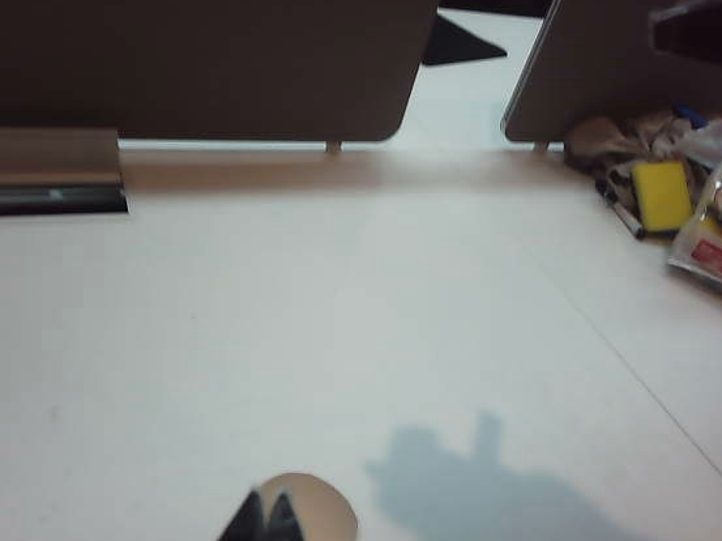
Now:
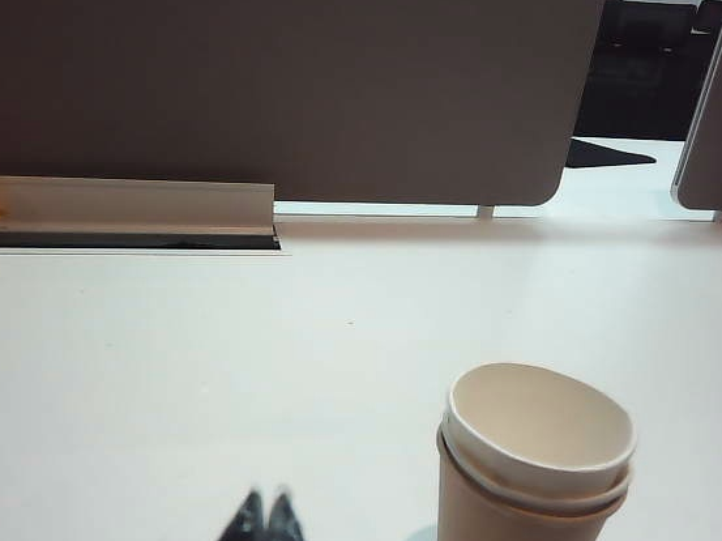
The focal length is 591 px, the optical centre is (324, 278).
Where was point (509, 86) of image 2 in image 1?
[359, 34]
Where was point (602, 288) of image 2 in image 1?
[417, 251]
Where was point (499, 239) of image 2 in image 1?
[341, 186]
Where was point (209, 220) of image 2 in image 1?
[49, 168]
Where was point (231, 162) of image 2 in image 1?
[69, 105]
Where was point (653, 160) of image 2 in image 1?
[504, 53]
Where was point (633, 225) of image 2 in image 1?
[463, 159]
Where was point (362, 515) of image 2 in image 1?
[189, 534]
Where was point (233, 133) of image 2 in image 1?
[67, 76]
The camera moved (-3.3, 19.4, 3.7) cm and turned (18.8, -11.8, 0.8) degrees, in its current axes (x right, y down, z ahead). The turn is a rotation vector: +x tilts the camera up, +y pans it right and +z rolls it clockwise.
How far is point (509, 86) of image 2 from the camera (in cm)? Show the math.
Match in image 1: (359, 34)
Lens distortion: small
Without the rotation = (359, 34) rotated by (-18.8, 11.8, -0.8) degrees = (476, 236)
Disparity in y = 236 - 86 = 150 px
Pixels from centre = 236 - 278 = -42 px
Depth = (focal length * move down - pixels from centre * move ahead) / disparity = (591 * 19.4 - (-42) * 3.7) / 150 = (11465.4 - (-155.4)) / 150 = 11620.8 / 150 = 77.5 cm
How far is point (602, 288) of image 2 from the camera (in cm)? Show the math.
Match in image 1: (417, 251)
Lens distortion: small
Without the rotation = (417, 251) rotated by (-18.8, 11.8, -0.8) degrees = (557, 452)
Disparity in y = 452 - 288 = 164 px
Pixels from centre = 452 - 278 = 174 px
Depth = (focal length * move down - pixels from centre * move ahead) / disparity = (591 * 19.4 - 174 * 3.7) / 164 = (11465.4 - 643.8) / 164 = 10821.6 / 164 = 66.0 cm
